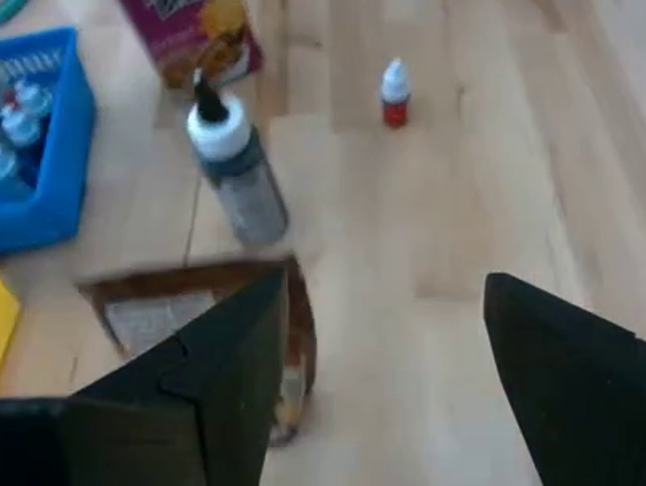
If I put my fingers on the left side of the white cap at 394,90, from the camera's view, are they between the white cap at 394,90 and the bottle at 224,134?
yes
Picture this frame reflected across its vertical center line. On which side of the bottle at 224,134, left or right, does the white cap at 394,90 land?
left
